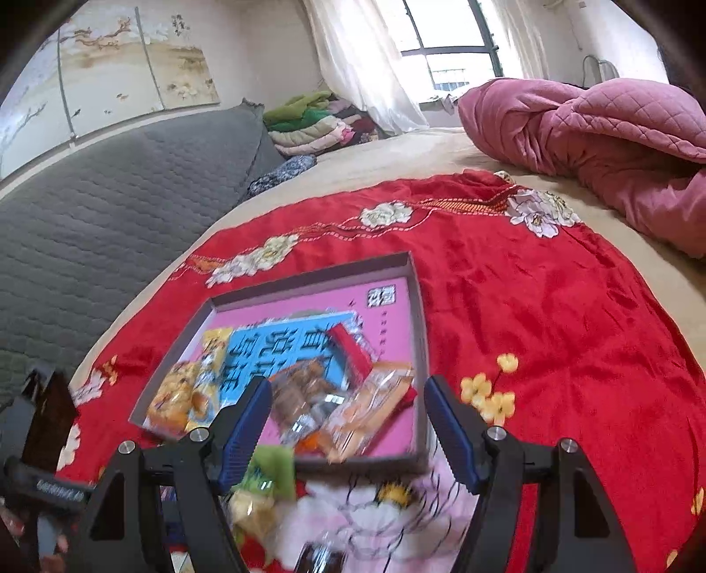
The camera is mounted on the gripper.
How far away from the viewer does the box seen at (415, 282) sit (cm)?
25.3

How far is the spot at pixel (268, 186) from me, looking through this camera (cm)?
114.2

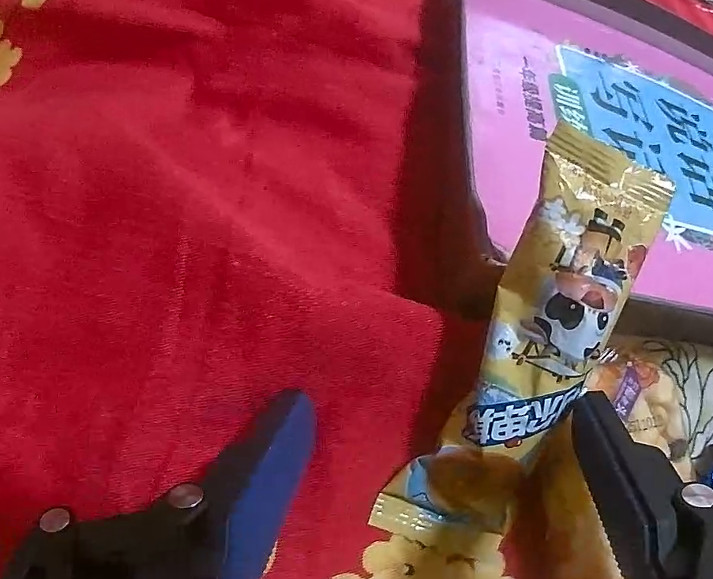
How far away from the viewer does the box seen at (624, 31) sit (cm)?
25.3

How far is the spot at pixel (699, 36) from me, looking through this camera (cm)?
24.3

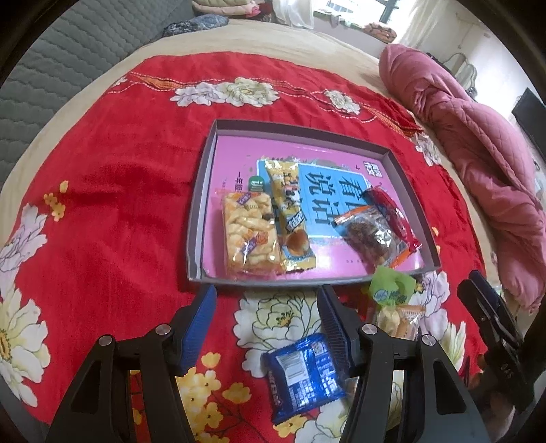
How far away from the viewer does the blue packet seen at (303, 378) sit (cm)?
14.3

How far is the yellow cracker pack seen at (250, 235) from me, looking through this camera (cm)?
18.2

